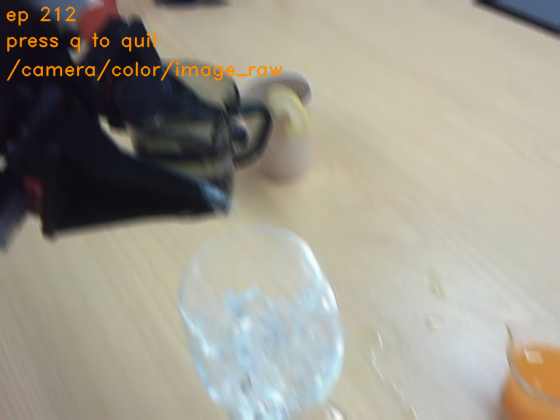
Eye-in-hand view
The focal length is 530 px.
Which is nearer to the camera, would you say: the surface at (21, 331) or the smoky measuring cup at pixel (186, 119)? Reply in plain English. It's the smoky measuring cup at pixel (186, 119).
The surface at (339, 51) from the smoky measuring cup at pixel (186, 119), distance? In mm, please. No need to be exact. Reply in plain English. Just about 540 mm.
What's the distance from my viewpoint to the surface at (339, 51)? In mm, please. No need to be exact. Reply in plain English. Estimated at 745 mm.
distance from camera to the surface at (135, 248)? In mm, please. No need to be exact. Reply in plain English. Looks like 540 mm.
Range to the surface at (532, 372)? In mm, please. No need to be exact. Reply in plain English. Maybe 350 mm.
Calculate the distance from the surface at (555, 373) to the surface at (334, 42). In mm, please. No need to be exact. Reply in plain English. ~549 mm
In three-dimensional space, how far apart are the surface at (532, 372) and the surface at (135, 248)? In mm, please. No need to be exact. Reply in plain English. Just about 371 mm.
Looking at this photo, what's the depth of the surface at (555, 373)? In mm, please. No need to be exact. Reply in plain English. The camera is 347 mm from the surface at (555, 373).
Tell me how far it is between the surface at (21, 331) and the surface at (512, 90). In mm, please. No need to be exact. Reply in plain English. They're about 584 mm apart.
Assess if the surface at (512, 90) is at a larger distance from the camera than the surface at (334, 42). no
